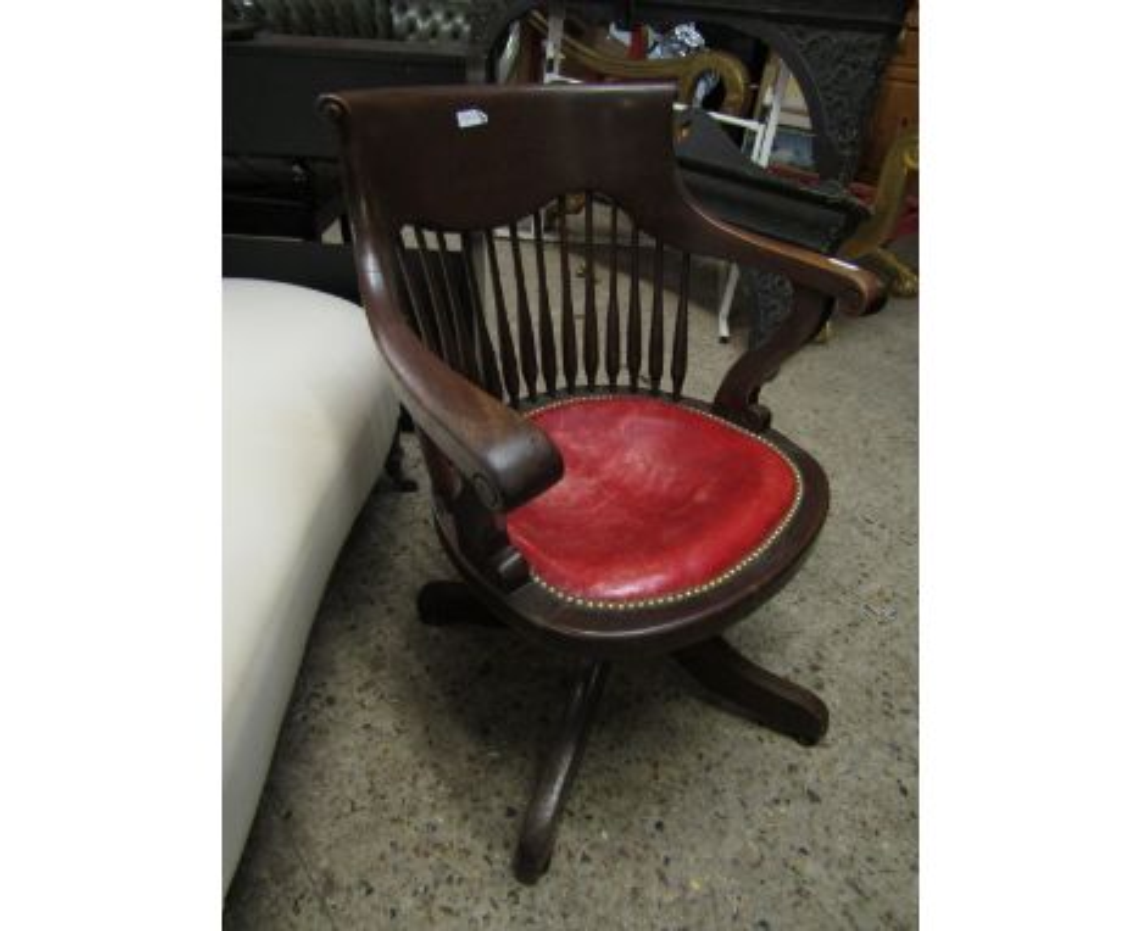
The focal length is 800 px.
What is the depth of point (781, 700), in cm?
109.0
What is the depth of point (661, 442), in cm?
102.8
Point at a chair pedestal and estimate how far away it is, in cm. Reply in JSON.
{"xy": [588, 688], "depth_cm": 102.6}
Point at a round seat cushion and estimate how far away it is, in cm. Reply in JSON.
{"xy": [649, 503], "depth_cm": 94.1}
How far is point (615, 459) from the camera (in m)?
1.006
